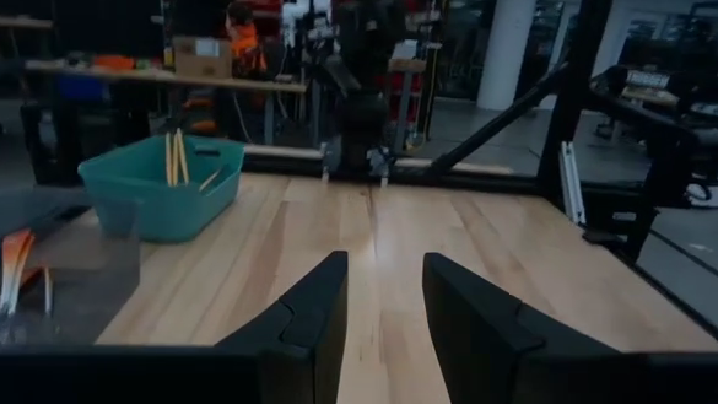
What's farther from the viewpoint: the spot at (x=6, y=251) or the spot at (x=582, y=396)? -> The spot at (x=6, y=251).
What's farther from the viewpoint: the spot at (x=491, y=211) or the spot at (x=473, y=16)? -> The spot at (x=473, y=16).
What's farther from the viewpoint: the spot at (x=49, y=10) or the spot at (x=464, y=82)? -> The spot at (x=464, y=82).
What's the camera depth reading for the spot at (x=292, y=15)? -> 2.45 m.
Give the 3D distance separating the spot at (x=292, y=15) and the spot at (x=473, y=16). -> 3.47 m.
